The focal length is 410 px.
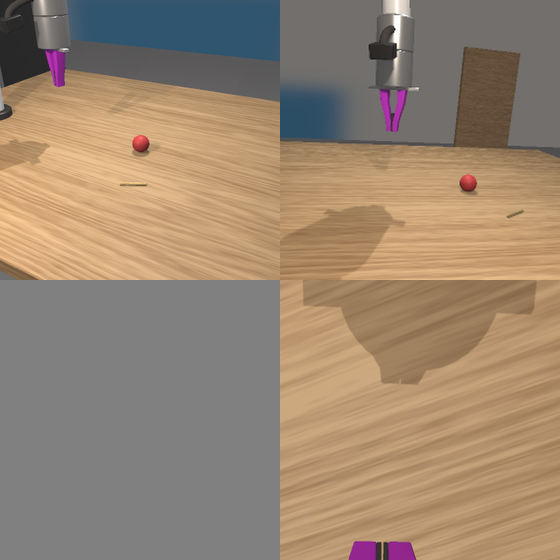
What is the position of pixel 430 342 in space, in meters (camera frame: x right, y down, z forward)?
(0.006, -0.050, 0.266)

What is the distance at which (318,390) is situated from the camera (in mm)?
269

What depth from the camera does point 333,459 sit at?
280 millimetres

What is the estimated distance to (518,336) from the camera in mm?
268

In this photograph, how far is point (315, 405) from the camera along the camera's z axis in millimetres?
271

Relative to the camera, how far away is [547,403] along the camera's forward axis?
0.917ft

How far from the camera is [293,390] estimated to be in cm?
26.8

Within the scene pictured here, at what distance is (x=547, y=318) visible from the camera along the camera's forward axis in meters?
0.27

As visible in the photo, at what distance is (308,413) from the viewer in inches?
10.70

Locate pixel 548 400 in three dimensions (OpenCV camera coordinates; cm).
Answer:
(8.4, -1.3, 27.9)

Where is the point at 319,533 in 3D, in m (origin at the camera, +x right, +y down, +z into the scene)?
(-0.072, 0.082, 0.292)

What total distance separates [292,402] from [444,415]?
0.10 metres

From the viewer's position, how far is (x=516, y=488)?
0.29 m
